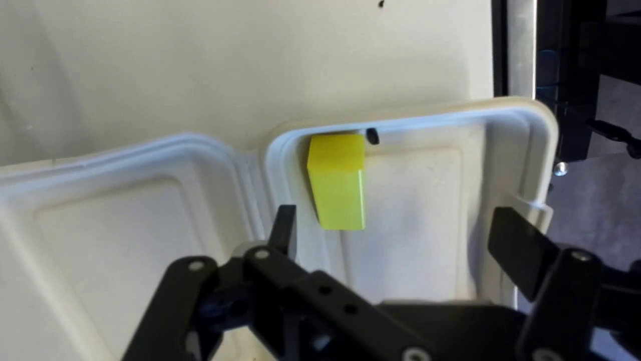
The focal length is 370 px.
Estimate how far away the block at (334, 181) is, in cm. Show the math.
Actual size ≈ 2.9 cm
Edge pixels: (309, 182), (363, 181)
Size in the image = √((363 − 309)² + (182 − 181)²) = 54 px
Distance = focal length × actual size / size in the image = 370 × 2.9 / 54 = 19.9 cm
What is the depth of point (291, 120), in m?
0.232
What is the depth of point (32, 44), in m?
0.231
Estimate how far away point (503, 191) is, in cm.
20.6
